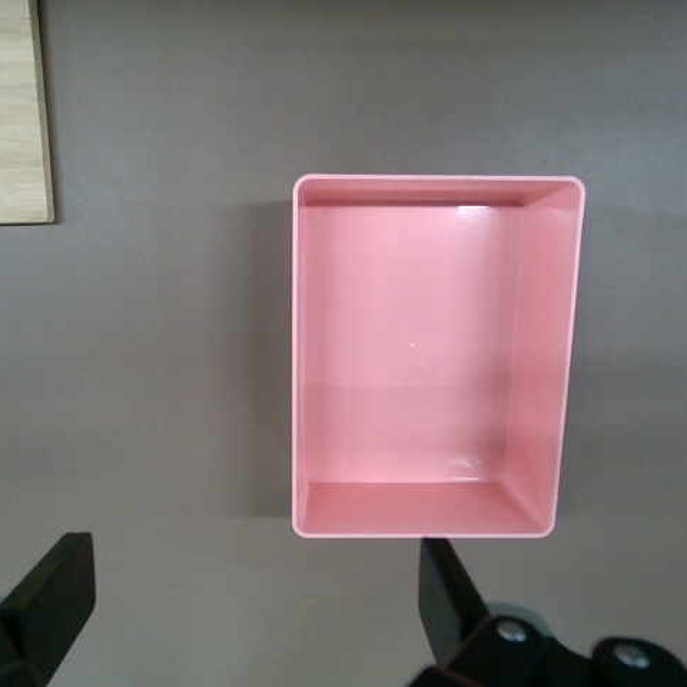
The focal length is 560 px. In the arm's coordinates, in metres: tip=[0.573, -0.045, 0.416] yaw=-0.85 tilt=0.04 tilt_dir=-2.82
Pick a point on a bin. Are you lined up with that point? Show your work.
Bin: at (295, 358)
Where the gripper would land: (289, 343)
Offset right in the image ≈ 0.007 m
Offset up in the image ≈ 0.002 m
Image right, in the arm's axes = (cos(yaw), sin(yaw)) = (cos(-0.85), sin(-0.85)) = (0.660, -0.751)
Image up, in the arm's axes = (-sin(yaw), cos(yaw)) = (0.751, 0.660)
Move = offset right × image right + offset up × image up = 0.007 × (0.660, -0.751) + 0.002 × (0.751, 0.660) = (0.006, -0.004) m
Goal = tip + move = (0.573, -0.045) + (0.006, -0.004) = (0.579, -0.049) m
Distance to move = √(0.006² + (-0.004)²) = 0.007 m
Lined up (within 0.02 m)? 0.007 < 0.02, so yes
